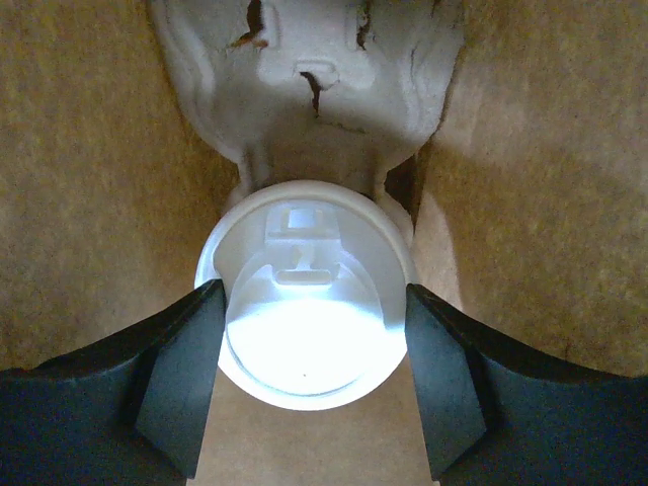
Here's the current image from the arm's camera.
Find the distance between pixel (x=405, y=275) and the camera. Approximately 12.0 centimeters.
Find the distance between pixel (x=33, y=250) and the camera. Approximately 8.8 centimeters.
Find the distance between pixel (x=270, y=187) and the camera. Approximately 11.9 centimeters.
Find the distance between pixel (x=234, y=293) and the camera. Approximately 11.6 centimeters.
